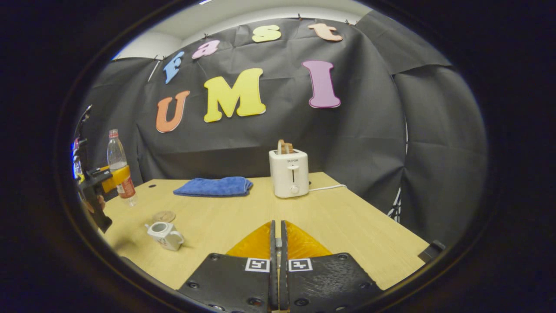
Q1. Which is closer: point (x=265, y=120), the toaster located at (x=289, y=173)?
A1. The toaster located at (x=289, y=173)

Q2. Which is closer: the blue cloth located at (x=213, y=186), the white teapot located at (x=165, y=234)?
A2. The white teapot

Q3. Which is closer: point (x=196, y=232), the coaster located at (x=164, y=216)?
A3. Point (x=196, y=232)

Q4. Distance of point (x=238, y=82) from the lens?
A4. 65.1 cm

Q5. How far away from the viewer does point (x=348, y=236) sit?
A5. 25.7 cm

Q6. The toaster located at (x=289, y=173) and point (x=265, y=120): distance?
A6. 37.9 cm

